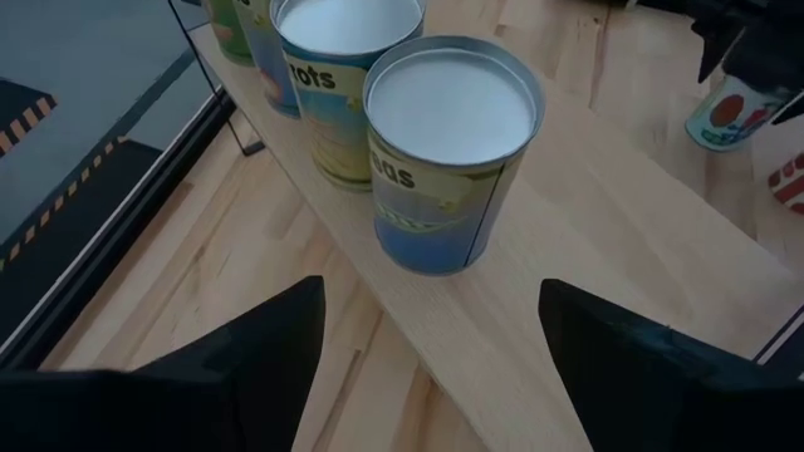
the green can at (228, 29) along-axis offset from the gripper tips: 20.5 centimetres
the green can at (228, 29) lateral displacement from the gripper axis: left: 13.0 centimetres
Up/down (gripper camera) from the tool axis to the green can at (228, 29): up
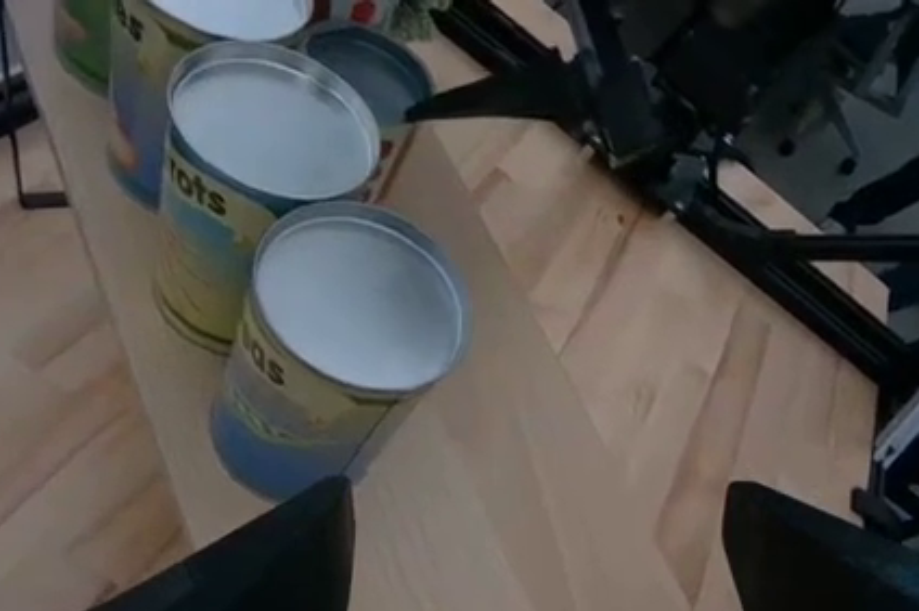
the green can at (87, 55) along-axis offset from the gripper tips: 23.6 centimetres
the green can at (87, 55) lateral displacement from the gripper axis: left: 18.5 centimetres
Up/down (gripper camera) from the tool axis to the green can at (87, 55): up
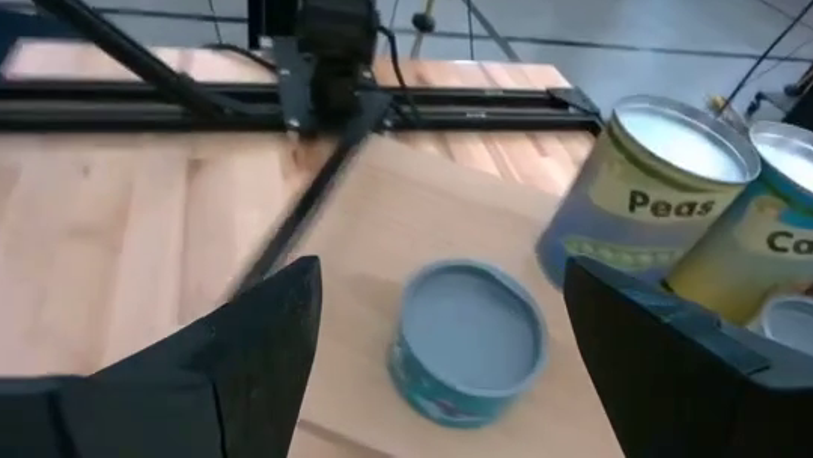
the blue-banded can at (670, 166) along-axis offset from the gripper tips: 10.1 centimetres
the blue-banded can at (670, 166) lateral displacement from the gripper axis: right: 10.2 centimetres
